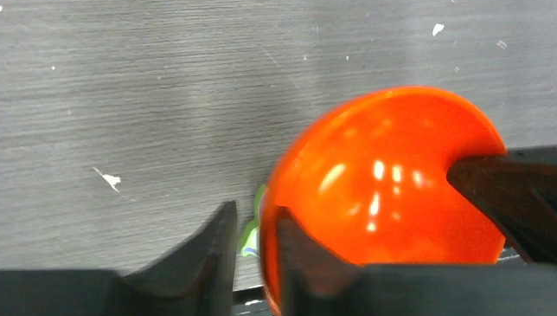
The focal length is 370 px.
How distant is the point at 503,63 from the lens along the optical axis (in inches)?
13.12

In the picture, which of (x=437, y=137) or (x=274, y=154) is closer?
(x=437, y=137)

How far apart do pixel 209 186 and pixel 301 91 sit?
3.92 inches

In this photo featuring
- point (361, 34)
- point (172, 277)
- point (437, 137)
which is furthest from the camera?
point (361, 34)

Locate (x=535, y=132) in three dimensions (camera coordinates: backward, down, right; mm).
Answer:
(-351, -23, 235)

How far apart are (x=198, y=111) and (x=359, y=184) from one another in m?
0.136

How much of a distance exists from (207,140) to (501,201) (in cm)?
18.6

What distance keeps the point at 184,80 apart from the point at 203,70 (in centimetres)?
1.5

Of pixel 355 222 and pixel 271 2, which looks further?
pixel 271 2

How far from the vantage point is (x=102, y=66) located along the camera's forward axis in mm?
247

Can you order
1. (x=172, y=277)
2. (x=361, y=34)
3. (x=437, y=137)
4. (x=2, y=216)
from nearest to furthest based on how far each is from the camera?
1. (x=172, y=277)
2. (x=437, y=137)
3. (x=2, y=216)
4. (x=361, y=34)

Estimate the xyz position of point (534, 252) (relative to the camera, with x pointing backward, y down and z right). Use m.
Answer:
(-0.150, 0.037, 0.101)

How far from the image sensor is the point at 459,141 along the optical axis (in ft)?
0.548

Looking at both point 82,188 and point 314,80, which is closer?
point 82,188

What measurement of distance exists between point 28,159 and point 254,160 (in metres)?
0.155

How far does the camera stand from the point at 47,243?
0.815ft

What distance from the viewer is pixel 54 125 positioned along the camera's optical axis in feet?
0.795

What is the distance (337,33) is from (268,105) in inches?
3.02

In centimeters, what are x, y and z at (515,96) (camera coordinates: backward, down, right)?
(-34.0, -5.4, 20.9)

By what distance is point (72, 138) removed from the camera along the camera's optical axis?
0.808 feet

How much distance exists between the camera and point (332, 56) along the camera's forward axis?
11.43 inches

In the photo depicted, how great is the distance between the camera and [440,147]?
0.566 ft

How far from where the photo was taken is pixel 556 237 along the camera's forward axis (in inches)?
5.64
